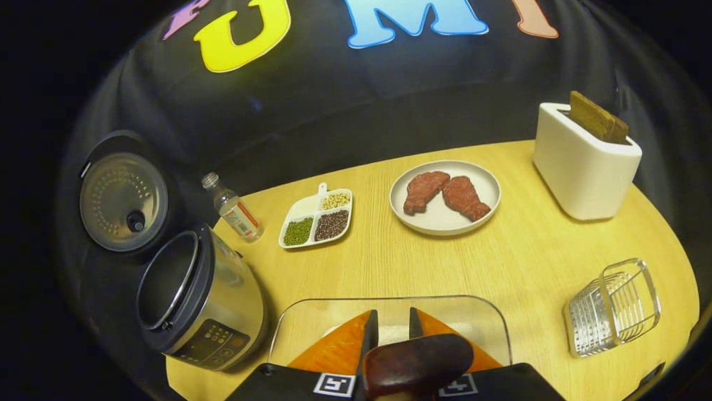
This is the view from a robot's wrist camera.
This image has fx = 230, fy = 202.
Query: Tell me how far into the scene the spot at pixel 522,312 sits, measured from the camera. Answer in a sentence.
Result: In this image, the depth of the spot at pixel 522,312 is roughly 18.4 cm.
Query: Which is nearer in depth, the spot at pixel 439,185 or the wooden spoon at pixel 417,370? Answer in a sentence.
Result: Of the spot at pixel 439,185 and the wooden spoon at pixel 417,370, the lower depth value goes to the wooden spoon at pixel 417,370.
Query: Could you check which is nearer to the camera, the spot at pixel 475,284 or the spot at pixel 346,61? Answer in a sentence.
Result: In the comparison between the spot at pixel 475,284 and the spot at pixel 346,61, the closer to the camera is the spot at pixel 475,284.
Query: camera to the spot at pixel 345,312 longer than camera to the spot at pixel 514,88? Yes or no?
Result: No.
